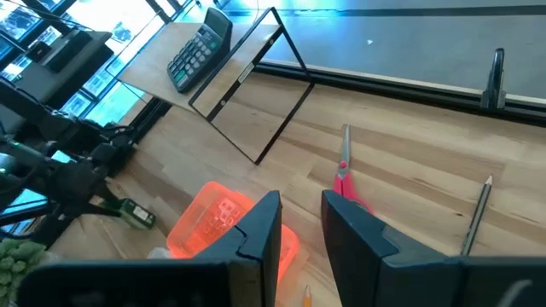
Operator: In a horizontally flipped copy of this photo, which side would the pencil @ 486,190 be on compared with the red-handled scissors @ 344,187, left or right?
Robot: left
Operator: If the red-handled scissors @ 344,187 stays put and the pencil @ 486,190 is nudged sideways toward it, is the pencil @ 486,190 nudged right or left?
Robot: left
